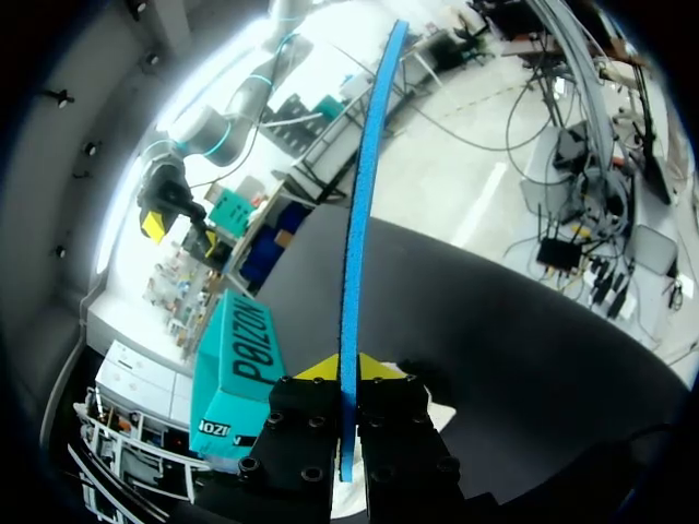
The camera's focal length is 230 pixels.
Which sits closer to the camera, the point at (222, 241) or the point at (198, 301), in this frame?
point at (222, 241)
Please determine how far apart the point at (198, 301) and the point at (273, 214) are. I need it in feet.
6
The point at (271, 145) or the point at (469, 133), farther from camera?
point at (271, 145)
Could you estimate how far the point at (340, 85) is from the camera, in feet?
8
